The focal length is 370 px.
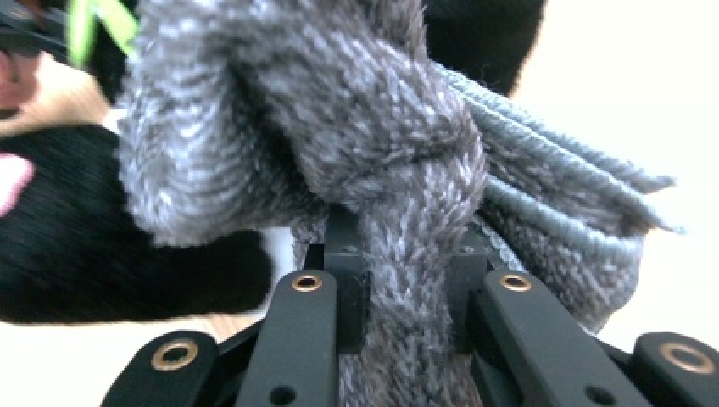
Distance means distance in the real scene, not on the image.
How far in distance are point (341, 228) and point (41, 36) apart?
0.187 m

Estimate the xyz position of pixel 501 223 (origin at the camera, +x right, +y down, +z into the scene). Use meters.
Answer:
(0.036, 0.005, 0.093)

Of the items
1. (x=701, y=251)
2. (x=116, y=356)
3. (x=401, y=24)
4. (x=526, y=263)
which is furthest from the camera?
(x=116, y=356)

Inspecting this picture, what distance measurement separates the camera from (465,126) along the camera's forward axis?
0.244 ft

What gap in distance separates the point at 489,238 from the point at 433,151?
33mm

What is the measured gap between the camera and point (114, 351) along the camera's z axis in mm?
179

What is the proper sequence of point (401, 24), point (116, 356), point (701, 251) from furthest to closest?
point (116, 356)
point (701, 251)
point (401, 24)

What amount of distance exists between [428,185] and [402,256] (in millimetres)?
15

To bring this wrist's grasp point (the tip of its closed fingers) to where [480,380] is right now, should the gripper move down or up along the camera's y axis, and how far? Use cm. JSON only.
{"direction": "down", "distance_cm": 2.5}

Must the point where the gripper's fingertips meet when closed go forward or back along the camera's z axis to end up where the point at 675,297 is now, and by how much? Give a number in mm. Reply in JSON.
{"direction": "forward", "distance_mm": 29}

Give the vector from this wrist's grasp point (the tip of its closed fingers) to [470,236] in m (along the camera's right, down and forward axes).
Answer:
(0.016, 0.001, -0.031)

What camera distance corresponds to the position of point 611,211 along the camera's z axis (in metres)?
0.084

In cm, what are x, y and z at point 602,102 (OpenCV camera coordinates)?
(12.9, -5.3, 19.3)

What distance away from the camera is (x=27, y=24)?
16.7 centimetres

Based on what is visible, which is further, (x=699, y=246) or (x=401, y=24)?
(x=699, y=246)

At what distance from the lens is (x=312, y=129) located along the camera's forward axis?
0.245ft

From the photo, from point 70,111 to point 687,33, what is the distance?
1.389 feet

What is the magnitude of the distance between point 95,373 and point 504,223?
198 millimetres

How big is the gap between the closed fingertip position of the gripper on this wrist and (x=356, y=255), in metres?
0.038

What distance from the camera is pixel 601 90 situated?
0.646 ft

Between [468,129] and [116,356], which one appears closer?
[468,129]

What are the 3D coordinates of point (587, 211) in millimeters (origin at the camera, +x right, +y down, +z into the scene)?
(53, 2, 85)

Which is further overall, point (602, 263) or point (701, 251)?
point (701, 251)

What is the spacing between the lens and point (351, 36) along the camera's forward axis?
0.223 ft

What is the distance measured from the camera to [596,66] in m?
0.206

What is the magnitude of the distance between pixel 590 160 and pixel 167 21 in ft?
0.305

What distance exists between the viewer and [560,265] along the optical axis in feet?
0.289
